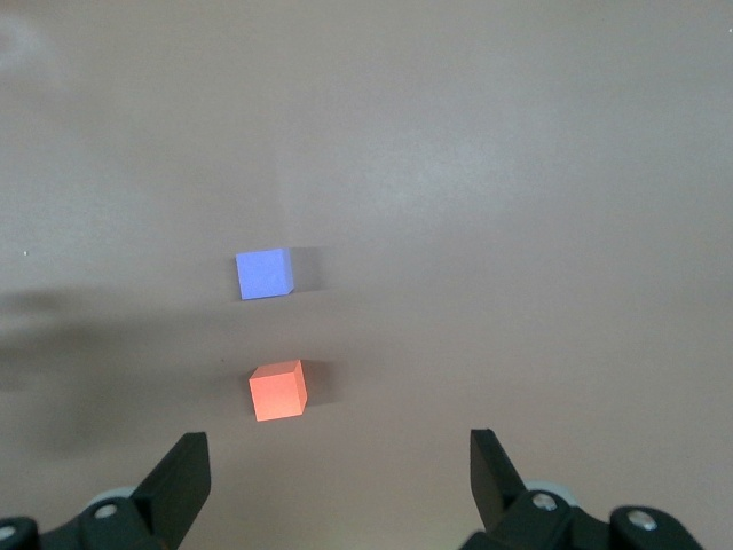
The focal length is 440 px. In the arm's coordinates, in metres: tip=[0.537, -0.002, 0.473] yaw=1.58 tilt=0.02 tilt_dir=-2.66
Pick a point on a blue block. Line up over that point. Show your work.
Blue block: pixel (266, 269)
Where the gripper would land: (361, 285)
Offset right in the image: about -0.121 m
Offset up in the image: about 0.030 m
Image right, in the arm's axes = (cos(yaw), sin(yaw)) = (cos(1.58), sin(1.58)) = (-0.009, 1.000)
Image up, in the arm's axes = (-sin(yaw), cos(yaw)) = (-1.000, -0.009)
Move = offset right * image right + offset up * image up = -0.121 * (-0.009, 1.000) + 0.030 * (-1.000, -0.009) = (-0.029, -0.121) m
New position = tip + move = (0.537, -0.002) + (-0.029, -0.121) = (0.508, -0.123) m
Length of the move = sqrt((-0.029)^2 + (-0.121)^2) = 0.124 m
Lined up to begin with (within 0.02 m)? 0.124 >= 0.02, so no
